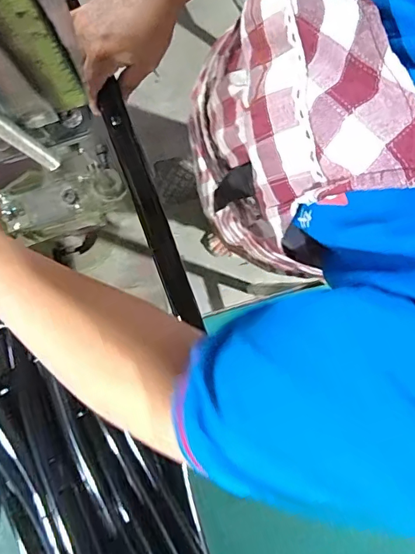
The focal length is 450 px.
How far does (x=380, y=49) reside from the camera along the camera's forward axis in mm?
186

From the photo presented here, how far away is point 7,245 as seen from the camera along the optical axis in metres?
0.365

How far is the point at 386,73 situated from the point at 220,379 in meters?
0.184

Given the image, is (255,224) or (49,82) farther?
(255,224)

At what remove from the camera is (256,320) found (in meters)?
0.289

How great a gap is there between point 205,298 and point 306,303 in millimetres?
1126

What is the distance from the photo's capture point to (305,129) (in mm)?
237

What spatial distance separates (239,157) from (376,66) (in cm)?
23.9

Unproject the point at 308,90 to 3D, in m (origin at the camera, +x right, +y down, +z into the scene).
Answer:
(0.056, -0.104, 0.233)

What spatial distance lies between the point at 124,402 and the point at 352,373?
14.9 centimetres

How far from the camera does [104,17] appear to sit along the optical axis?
34.1cm

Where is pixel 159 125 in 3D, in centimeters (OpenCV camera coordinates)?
(-15.5, -49.8, 136.9)

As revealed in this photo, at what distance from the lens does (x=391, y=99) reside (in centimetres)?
19.6

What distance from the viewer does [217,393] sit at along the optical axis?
272mm

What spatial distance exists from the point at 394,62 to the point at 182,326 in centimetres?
22.7

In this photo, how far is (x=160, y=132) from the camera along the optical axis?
137.9 centimetres

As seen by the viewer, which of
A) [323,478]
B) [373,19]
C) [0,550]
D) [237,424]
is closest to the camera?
[373,19]

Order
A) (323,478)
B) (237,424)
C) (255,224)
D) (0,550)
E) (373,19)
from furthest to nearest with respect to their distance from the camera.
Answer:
(0,550) → (255,224) → (237,424) → (323,478) → (373,19)

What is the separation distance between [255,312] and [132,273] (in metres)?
1.041

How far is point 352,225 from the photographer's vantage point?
237 millimetres

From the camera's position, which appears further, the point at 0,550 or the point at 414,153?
the point at 0,550

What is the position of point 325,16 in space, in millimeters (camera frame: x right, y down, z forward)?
(62, -135, 208)
